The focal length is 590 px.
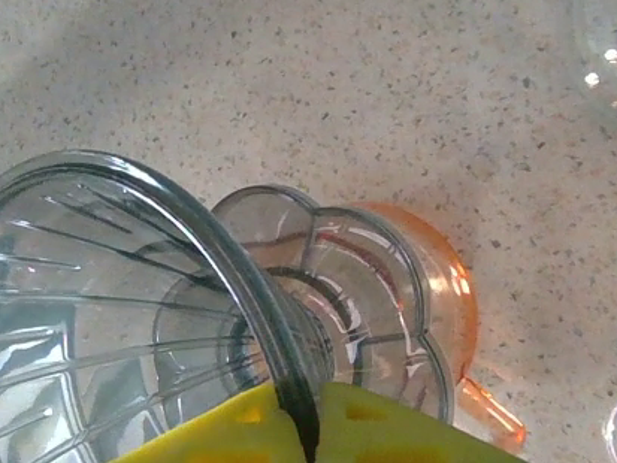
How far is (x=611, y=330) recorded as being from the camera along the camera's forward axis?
0.249m

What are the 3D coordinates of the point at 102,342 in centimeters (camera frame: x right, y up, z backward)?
(-5.3, -2.8, -15.1)

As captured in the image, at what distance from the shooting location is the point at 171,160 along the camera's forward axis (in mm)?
329

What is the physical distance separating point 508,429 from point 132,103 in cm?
26.3

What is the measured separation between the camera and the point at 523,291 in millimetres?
262

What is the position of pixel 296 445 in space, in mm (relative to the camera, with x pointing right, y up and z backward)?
(-1, -25, -71)

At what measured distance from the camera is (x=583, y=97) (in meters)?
0.253

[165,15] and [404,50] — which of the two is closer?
[404,50]

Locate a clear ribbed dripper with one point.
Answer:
(79, 327)

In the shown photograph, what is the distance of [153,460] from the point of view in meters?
0.068

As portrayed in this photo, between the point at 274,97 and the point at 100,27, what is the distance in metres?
0.129

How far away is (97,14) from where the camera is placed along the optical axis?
1.151 feet

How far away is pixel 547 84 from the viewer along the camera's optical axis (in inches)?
10.18

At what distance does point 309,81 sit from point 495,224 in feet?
0.385

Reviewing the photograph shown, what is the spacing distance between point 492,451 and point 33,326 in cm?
12.0

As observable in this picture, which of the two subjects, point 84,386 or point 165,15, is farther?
point 165,15

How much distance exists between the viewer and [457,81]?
0.895 feet

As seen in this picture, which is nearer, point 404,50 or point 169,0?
point 404,50
